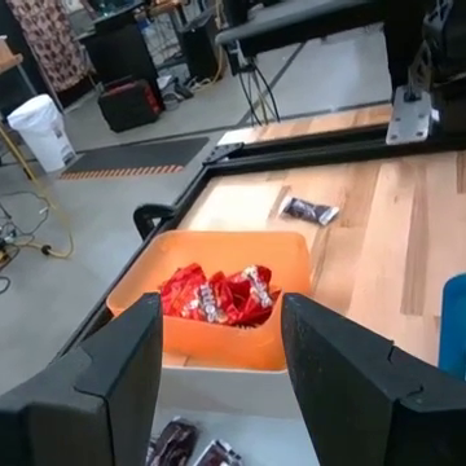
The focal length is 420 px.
Query: I'd like to know the width of the white bin at (35, 121). Measure in meters.
Result: 0.42 meters.
Query: Work out whether the white bin at (35, 121) or the orange tray is the more distant one.
Result: The white bin.
Query: I need the length of the white bin at (35, 121). Measure in meters.
Result: 0.61 meters.
